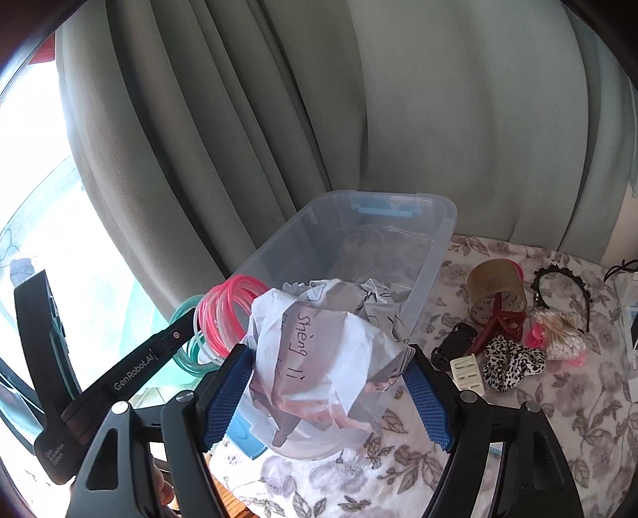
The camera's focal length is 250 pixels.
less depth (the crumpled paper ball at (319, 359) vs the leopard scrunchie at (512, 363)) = the crumpled paper ball
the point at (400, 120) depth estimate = 29.9 cm
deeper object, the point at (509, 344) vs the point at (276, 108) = the point at (276, 108)
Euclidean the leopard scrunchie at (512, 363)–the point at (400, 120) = 36.4 cm
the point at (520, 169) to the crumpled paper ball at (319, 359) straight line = 40.4 cm
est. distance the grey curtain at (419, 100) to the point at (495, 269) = 25.4 cm
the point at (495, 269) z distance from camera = 25.8 cm
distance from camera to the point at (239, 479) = 23.6 cm
